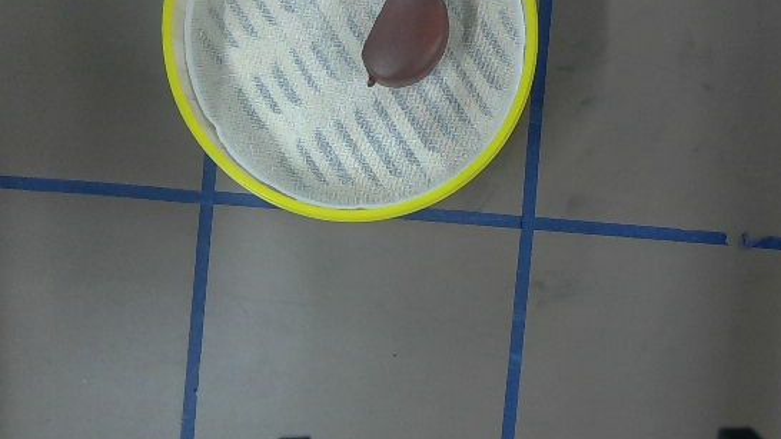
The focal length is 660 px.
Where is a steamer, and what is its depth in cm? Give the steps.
Location: (188, 73)
Endpoints: (163, 40), (537, 40)
Apparent span = 537 − 163 = 374 px
Real span ≈ 21.9 cm
Distance = focal length × real span ÷ apparent span = 660 × 21.9 ÷ 374 = 38.6 cm
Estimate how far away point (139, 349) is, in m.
0.505
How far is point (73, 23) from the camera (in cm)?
49.9
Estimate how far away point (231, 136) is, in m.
0.414
